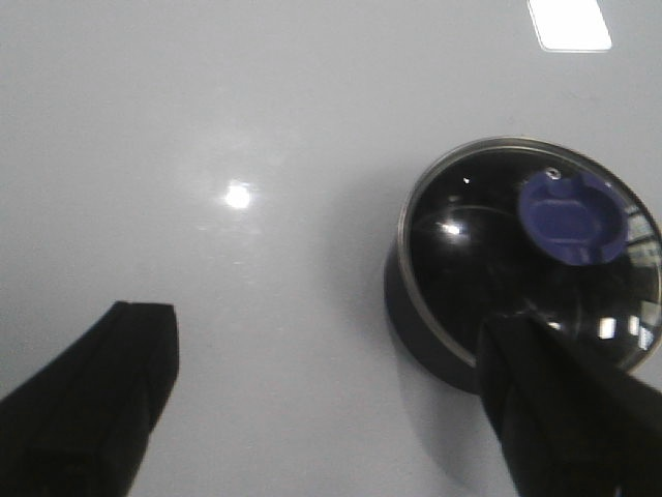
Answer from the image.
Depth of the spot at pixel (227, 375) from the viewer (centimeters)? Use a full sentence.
From the lens, the spot at pixel (227, 375) is about 36 cm away.
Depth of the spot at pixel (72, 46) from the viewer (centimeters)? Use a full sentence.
From the lens, the spot at pixel (72, 46) is about 48 cm away.
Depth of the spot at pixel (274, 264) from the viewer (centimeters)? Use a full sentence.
From the lens, the spot at pixel (274, 264) is about 40 cm away.
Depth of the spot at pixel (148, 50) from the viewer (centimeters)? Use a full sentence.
From the lens, the spot at pixel (148, 50) is about 48 cm away.
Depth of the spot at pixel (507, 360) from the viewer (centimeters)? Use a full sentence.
From the lens, the spot at pixel (507, 360) is about 9 cm away.
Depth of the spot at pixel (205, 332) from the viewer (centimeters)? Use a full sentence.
From the lens, the spot at pixel (205, 332) is about 37 cm away.
